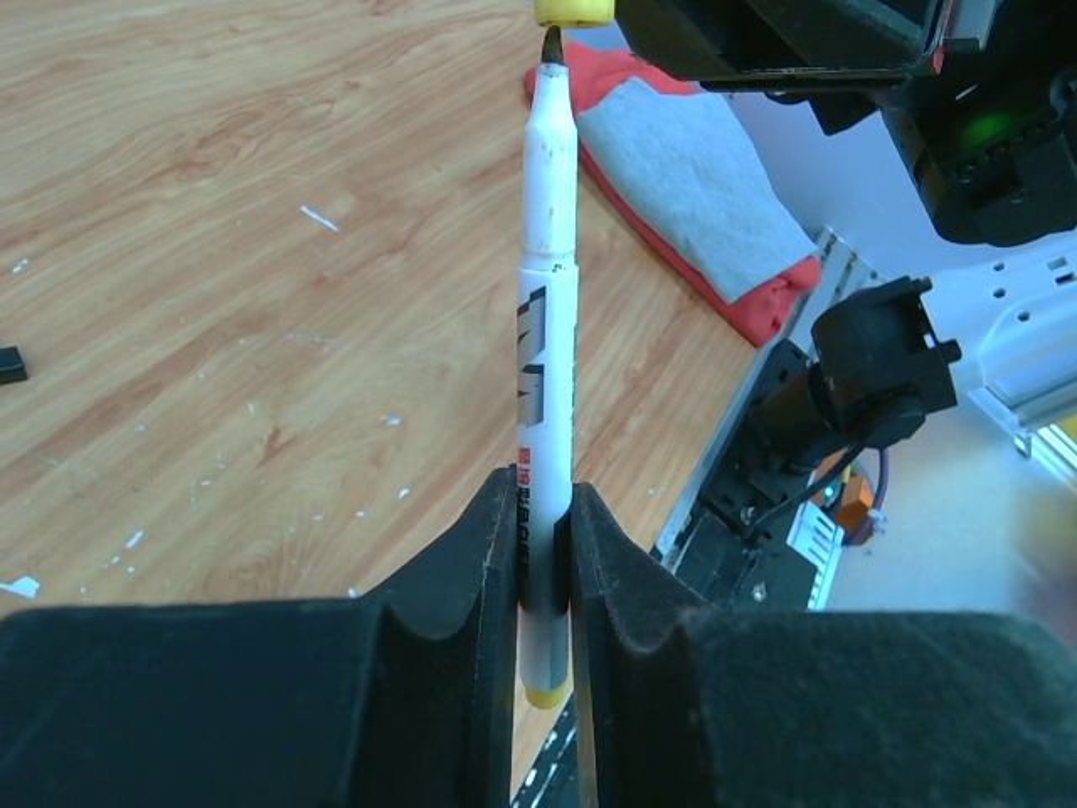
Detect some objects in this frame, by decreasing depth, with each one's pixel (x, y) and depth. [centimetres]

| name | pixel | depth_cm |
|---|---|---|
| red and gray cloth | [670, 155] | 54.3 |
| black plastic part | [12, 367] | 28.9 |

